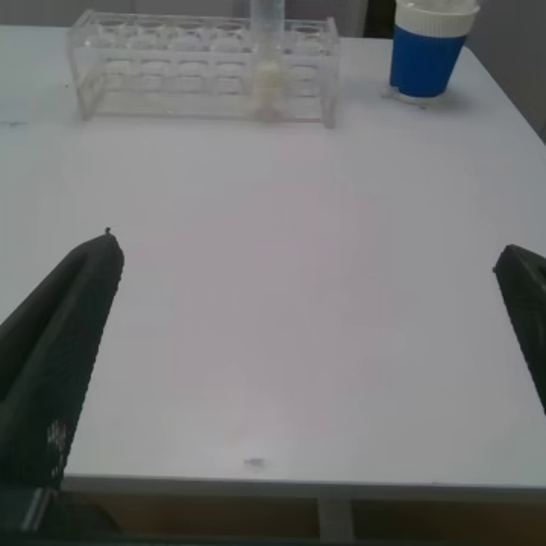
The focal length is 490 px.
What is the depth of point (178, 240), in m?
0.344
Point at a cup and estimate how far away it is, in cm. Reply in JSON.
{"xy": [434, 21], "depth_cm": 44.7}
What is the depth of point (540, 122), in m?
1.562
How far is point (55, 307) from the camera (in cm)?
9.8
